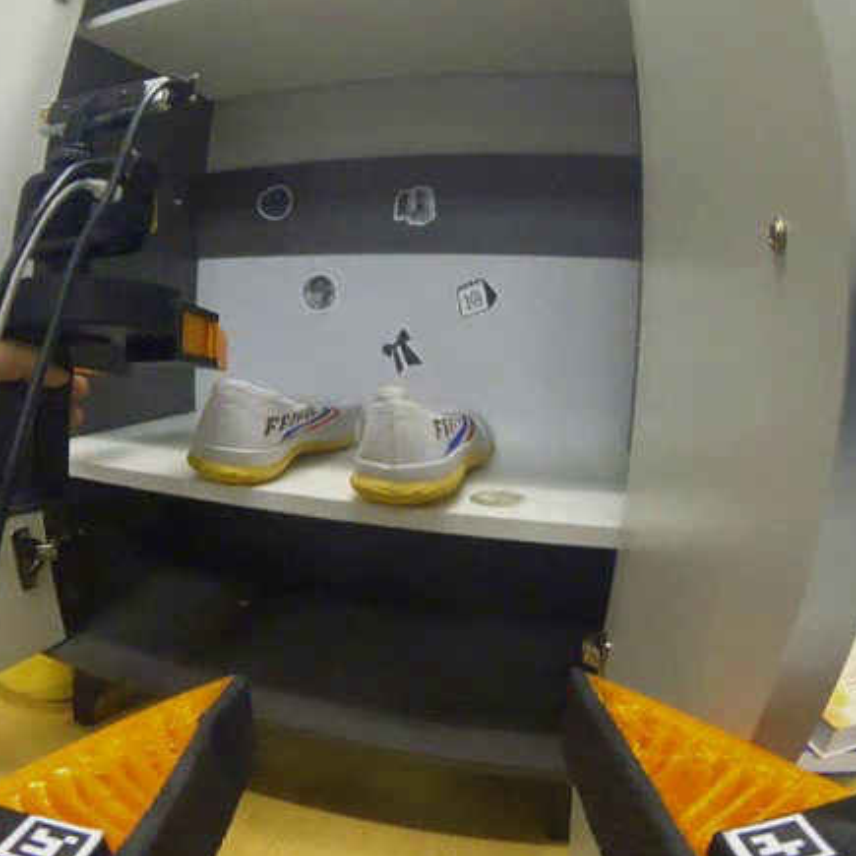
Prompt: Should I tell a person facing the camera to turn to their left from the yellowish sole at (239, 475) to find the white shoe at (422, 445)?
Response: Yes.

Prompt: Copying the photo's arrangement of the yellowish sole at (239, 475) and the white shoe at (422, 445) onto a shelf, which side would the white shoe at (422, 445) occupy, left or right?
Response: Right.

